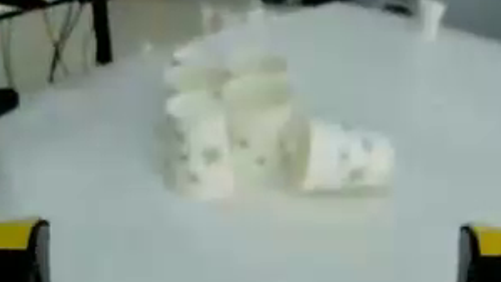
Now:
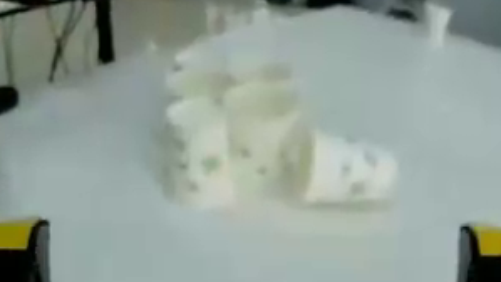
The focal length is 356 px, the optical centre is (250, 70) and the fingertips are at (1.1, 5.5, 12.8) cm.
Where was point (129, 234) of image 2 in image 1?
[131, 227]
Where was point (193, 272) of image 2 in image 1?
[195, 262]
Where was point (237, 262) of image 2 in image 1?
[237, 251]
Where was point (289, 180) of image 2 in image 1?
[287, 170]
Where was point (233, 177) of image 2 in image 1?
[233, 167]
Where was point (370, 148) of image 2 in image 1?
[367, 134]
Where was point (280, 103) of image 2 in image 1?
[277, 94]
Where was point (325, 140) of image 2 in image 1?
[323, 128]
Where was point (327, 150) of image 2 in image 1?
[325, 138]
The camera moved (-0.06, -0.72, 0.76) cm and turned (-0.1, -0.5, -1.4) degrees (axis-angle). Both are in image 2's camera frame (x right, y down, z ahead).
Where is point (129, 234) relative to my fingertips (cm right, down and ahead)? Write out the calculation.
Same point in image 1: (131, 227)
Lens distortion: too large to triangulate
Depth ≈ 26.8 cm
Right of the camera ≈ -10.3 cm
Down from the camera ≈ 14.0 cm
Offset = (right, down, depth) - fingertips = (-10.3, 14.0, 26.8) - (1.1, 5.5, 12.8) = (-11.4, 8.5, 14.0) cm
Would closing now pinch that exact spot? no
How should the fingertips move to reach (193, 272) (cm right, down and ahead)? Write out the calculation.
Same point in image 1: (195, 262)
Lens distortion: too large to triangulate
Depth ≈ 23.9 cm
Right of the camera ≈ -4.4 cm
Down from the camera ≈ 15.5 cm
Offset = (right, down, depth) - fingertips = (-4.4, 15.5, 23.9) - (1.1, 5.5, 12.8) = (-5.5, 10.0, 11.1) cm
Would closing now pinch that exact spot? no
